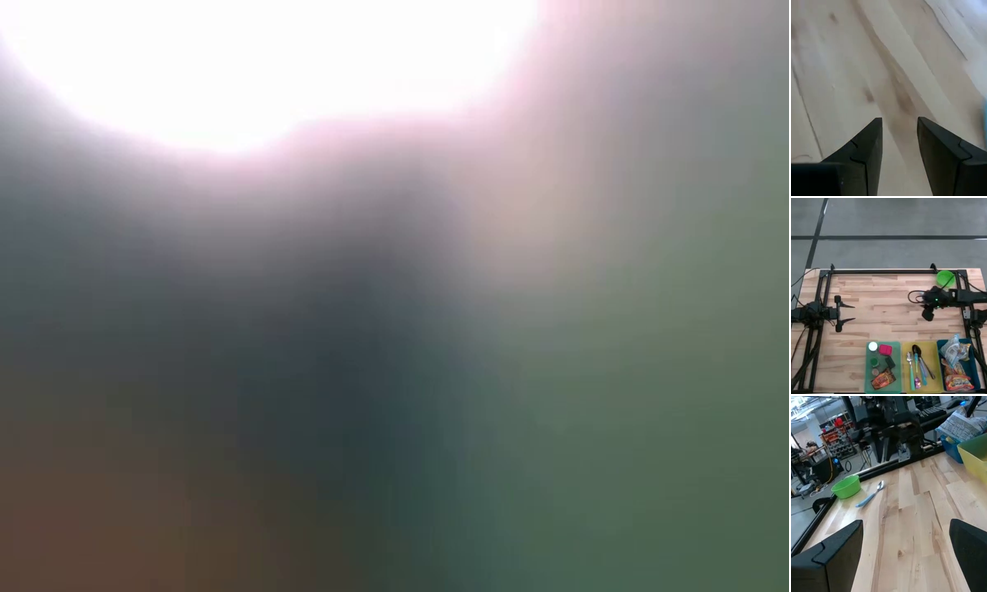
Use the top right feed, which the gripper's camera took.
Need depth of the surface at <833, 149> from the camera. about 229 mm
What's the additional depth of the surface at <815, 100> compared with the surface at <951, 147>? about 177 mm
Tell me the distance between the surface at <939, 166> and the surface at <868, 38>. about 240 mm
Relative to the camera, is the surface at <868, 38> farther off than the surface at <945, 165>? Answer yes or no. yes
